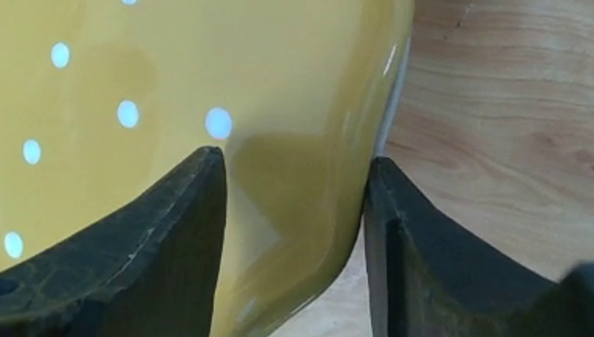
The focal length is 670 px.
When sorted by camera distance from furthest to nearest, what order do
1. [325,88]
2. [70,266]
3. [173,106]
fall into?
[173,106] → [325,88] → [70,266]

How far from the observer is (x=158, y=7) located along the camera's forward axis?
0.158m

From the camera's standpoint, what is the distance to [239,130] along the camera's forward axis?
0.153m

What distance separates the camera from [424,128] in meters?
0.202

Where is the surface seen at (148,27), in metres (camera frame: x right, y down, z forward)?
(-0.036, -0.034, 0.161)

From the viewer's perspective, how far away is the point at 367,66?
13.2 cm

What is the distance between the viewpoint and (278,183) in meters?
0.149

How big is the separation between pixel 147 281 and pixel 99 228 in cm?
1.7

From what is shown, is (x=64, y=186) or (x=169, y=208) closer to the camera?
(x=169, y=208)

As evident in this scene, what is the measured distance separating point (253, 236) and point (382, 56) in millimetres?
52

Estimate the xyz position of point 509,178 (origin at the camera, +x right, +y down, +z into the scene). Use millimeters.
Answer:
(62, 3, 196)

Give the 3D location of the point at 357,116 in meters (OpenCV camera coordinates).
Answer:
(0.012, -0.011, 0.135)

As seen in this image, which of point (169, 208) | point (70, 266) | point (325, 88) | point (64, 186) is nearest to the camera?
point (70, 266)

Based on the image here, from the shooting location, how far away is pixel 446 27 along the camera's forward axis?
19.4 cm

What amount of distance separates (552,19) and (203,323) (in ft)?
0.415

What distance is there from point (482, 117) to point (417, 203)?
9.4cm

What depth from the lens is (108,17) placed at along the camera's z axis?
0.166 m

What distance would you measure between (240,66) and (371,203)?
0.152 feet

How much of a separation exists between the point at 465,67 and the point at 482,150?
2.5 centimetres

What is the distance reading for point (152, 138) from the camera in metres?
0.166

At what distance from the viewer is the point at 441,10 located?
0.194 m

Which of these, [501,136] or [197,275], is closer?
[197,275]

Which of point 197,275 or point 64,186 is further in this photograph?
point 64,186
